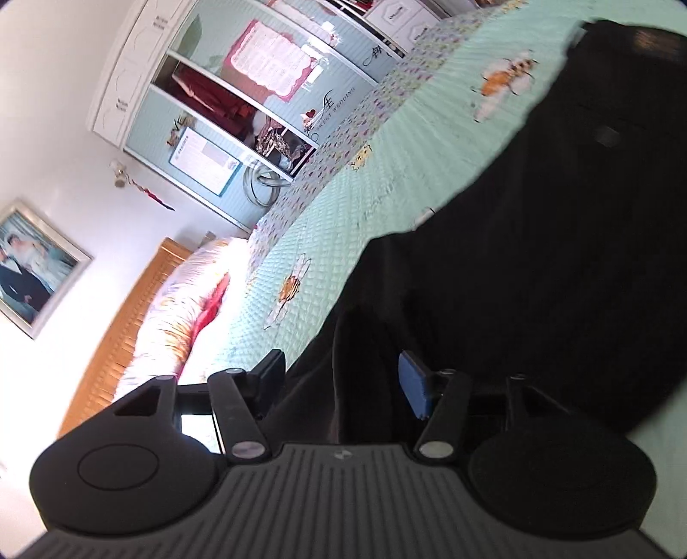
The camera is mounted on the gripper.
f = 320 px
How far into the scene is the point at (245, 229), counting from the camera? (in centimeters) approximately 294.1 cm
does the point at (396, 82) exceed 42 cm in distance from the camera yes
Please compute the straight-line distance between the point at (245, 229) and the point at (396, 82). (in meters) approximately 2.290 m
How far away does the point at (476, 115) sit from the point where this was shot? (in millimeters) approximately 364 mm
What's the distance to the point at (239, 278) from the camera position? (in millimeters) approximately 1385 mm
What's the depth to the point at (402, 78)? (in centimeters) approximately 92.1 cm
